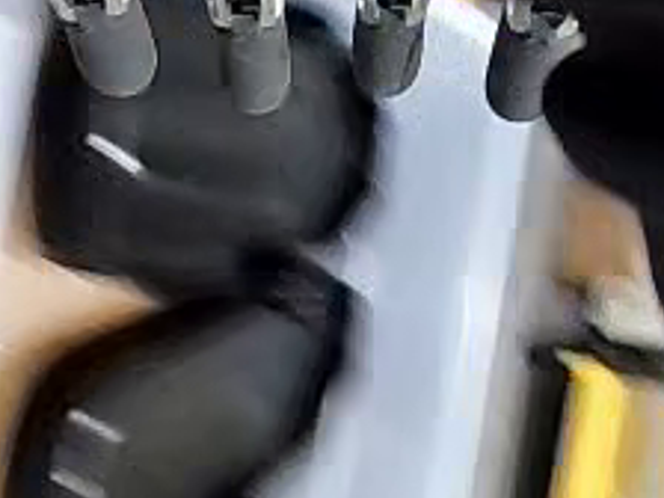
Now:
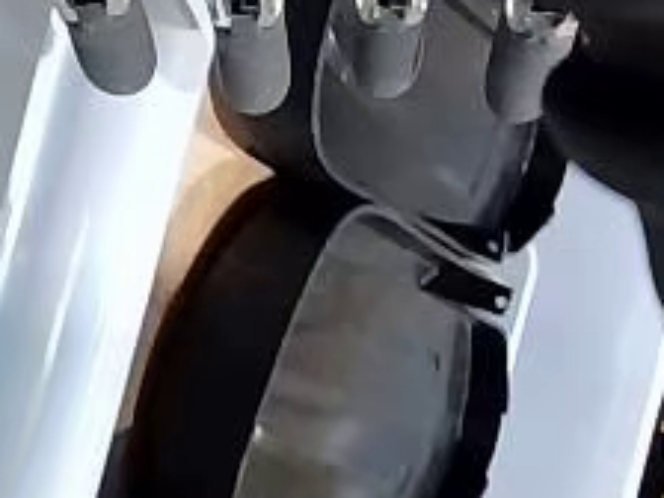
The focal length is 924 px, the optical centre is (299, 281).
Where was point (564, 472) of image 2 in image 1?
[410, 443]
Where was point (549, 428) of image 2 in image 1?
[394, 406]
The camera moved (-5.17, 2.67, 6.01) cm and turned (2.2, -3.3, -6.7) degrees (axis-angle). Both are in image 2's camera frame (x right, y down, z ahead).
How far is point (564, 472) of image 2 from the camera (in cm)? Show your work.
Match in image 1: (410, 443)
Lens distortion: small
With the camera's turn undone = (410, 443) rotated by (-2.2, 3.3, 6.7) degrees = (443, 496)
Shift in x = 443 - 564 = -121 px
Pixels from centre = 443 - 299 = 144 px
Depth = (focal length * move right - pixels from centre * move ahead) / shift = (924 * (-5.17) - 144 * 6.01) / (-121) = (-4777.08 - 865.44) / (-121) = -5642.52 / (-121) = 46.6 cm
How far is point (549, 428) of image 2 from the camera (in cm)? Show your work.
Match in image 1: (394, 406)
Lens distortion: small
With the camera's turn undone = (394, 406) rotated by (-2.2, 3.3, 6.7) degrees = (431, 457)
Shift in x = 431 - 549 = -118 px
Pixels from centre = 431 - 299 = 132 px
Depth = (focal length * move right - pixels from centre * move ahead) / shift = (924 * (-5.17) - 132 * 6.01) / (-118) = (-4777.08 - 793.32) / (-118) = -5570.4 / (-118) = 47.2 cm
